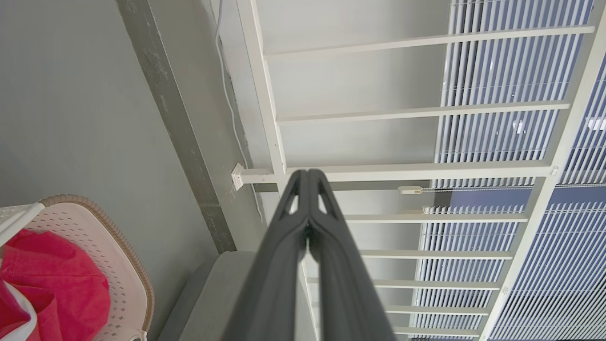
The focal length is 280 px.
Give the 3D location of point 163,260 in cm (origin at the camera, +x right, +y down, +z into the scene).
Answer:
(-35.5, 22.7, 70.2)

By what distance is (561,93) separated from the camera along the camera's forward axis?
30.33 inches

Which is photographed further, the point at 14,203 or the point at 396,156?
the point at 396,156

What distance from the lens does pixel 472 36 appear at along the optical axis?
675mm

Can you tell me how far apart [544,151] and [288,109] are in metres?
0.872

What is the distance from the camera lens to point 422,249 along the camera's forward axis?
1177 mm

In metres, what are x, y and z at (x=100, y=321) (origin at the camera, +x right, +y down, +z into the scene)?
(-0.317, 0.238, 0.424)

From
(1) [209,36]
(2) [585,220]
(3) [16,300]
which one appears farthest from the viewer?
(2) [585,220]

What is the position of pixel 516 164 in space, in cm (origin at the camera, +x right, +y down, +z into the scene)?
(64.3, -1.9, 83.4)

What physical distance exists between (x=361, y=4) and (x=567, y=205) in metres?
1.054

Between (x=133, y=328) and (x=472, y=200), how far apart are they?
108.3cm

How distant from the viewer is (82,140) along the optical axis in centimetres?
49.6

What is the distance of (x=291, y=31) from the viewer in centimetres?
91.5

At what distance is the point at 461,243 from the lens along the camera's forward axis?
113.3 centimetres

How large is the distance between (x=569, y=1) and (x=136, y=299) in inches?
45.24

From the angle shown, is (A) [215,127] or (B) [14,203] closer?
(B) [14,203]

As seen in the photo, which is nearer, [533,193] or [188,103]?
[188,103]

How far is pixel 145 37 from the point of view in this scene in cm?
60.0

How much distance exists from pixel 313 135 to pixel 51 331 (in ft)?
3.015

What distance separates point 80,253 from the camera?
403mm

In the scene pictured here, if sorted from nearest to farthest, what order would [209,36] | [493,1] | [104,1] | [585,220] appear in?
[104,1], [493,1], [209,36], [585,220]

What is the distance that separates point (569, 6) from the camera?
25.74 inches

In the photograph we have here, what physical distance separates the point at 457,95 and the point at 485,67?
3.95 inches
